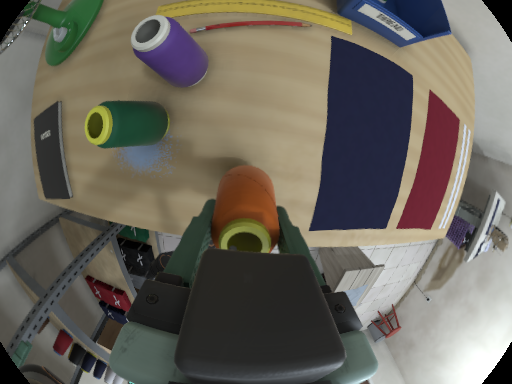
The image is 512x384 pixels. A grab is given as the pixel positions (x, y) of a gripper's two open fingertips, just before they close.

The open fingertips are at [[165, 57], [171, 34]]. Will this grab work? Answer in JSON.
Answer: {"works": false, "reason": "too_narrow"}

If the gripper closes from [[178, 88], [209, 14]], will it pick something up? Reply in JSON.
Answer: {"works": false, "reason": "slips"}

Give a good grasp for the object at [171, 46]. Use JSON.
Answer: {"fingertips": [[141, 75], [195, 25]]}

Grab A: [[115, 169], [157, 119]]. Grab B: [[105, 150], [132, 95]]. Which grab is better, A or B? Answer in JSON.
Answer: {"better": "B", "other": "slips"}

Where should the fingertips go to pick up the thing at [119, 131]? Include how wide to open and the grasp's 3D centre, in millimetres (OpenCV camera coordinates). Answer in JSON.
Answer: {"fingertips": [[120, 157], [124, 90]], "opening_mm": 68, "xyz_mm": [-133, -67, 132]}

